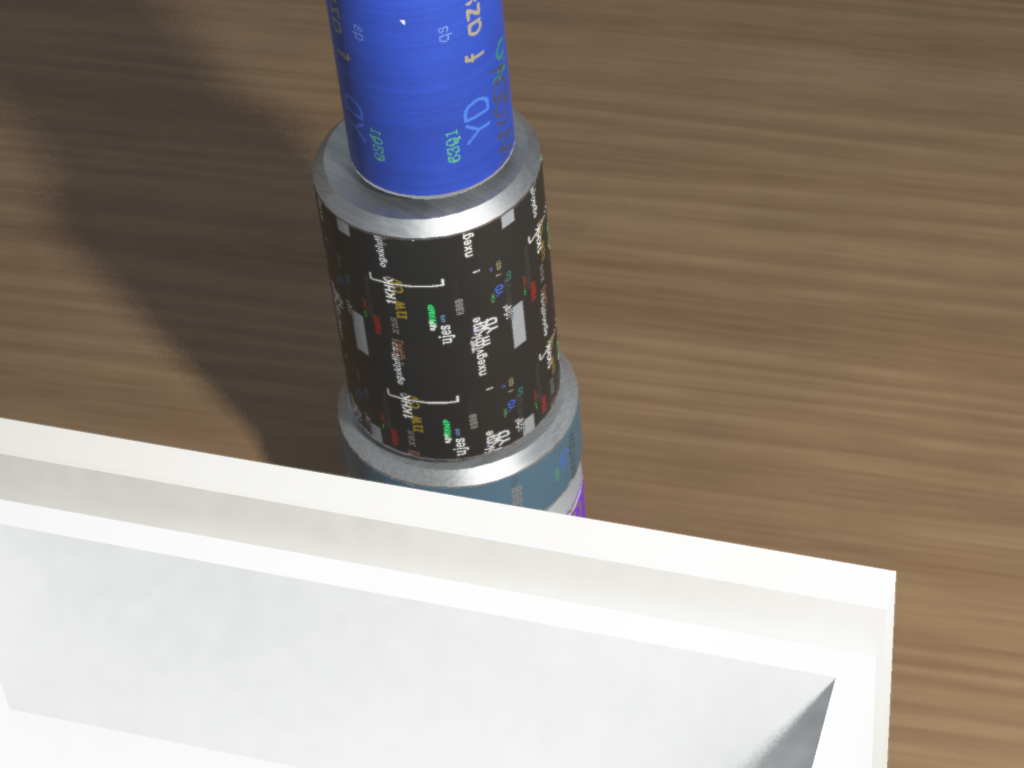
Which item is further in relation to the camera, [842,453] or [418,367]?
[842,453]

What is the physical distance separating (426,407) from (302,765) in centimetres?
17.9

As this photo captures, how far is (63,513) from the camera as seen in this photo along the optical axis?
0.69 metres

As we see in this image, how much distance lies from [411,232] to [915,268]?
0.30 m

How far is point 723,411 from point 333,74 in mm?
273

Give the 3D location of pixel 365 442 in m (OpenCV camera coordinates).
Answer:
(-0.051, 0.020, 0.908)

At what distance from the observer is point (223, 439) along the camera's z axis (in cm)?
101.2

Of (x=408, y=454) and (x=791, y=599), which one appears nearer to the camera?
(x=791, y=599)

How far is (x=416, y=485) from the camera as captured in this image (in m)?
0.90

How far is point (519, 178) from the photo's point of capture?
832mm

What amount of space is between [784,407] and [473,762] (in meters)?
0.33

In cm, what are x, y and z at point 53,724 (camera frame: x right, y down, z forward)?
(-13.0, 9.7, 74.7)

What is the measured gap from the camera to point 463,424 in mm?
881

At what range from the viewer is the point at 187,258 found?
108.7 centimetres

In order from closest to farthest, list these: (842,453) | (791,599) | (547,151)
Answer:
1. (791,599)
2. (842,453)
3. (547,151)

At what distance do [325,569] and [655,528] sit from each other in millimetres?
311

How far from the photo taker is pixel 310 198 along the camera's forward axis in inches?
43.62

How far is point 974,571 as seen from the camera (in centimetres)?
93.8

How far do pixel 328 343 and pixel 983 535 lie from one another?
27.1 centimetres

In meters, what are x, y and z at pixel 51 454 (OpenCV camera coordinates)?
(-0.119, 0.018, 0.678)

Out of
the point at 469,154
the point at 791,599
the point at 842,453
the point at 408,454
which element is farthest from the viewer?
the point at 842,453

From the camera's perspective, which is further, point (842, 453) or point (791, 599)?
point (842, 453)

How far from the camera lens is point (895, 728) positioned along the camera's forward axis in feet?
2.92
